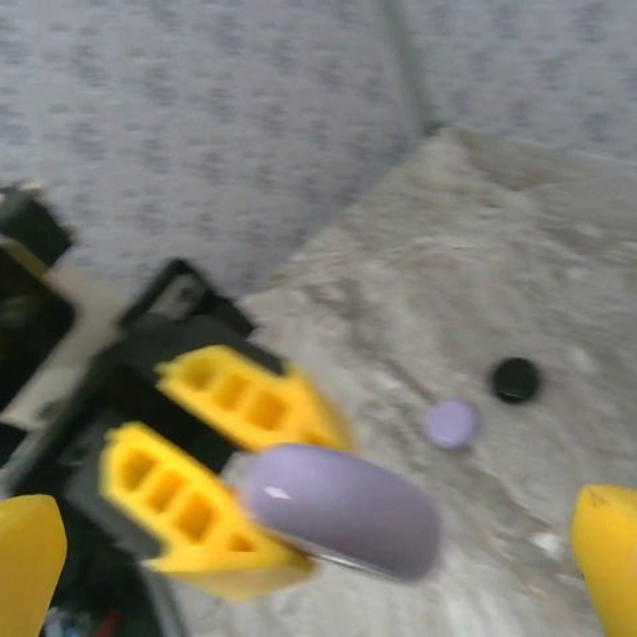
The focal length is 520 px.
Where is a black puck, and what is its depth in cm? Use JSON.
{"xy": [516, 381], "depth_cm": 49.0}
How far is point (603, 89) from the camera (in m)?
0.603
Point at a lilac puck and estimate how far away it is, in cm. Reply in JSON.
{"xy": [451, 421], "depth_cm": 49.4}
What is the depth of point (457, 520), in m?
0.451
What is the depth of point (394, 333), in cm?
61.8
